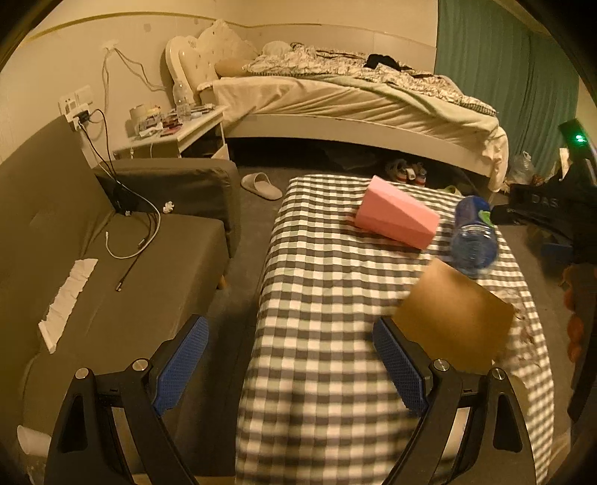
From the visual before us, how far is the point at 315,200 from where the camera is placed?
317 millimetres

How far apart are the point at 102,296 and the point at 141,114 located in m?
0.79

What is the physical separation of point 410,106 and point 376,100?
190 millimetres

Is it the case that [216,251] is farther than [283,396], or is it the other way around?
[216,251]

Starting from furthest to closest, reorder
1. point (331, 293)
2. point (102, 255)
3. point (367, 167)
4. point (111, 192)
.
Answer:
point (367, 167) → point (111, 192) → point (102, 255) → point (331, 293)

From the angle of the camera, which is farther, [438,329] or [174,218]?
[174,218]

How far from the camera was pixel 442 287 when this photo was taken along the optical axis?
13.9cm

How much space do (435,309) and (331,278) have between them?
114mm

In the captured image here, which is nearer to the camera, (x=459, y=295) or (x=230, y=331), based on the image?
(x=459, y=295)

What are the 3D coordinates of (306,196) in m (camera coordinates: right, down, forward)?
(0.022, -0.084, 0.320)

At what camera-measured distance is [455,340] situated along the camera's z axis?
0.12m

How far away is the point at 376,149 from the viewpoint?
4.529ft

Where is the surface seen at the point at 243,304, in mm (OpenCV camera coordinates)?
(-165, 172, 785)

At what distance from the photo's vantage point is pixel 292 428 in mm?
140

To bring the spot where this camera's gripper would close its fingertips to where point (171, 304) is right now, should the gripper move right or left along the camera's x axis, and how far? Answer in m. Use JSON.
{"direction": "left", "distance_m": 0.258}

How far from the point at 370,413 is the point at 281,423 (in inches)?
2.80

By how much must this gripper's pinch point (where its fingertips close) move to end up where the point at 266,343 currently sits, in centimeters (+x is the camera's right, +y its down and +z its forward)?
(-2.0, 4.0, 5.6)

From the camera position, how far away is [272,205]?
1.13 meters

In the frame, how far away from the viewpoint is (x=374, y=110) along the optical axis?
96.6 centimetres

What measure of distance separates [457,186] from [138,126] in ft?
6.29

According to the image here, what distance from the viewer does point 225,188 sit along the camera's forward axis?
576 mm

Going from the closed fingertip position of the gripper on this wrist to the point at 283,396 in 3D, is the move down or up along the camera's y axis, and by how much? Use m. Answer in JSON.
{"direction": "down", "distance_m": 0.076}

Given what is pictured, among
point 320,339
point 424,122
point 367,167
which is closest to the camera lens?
point 320,339

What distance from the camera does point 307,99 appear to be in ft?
3.23

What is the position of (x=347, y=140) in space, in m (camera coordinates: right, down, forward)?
(0.308, -0.626, 1.110)

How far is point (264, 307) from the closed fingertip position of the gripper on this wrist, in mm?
87

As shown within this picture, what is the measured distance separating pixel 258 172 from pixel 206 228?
0.85 metres
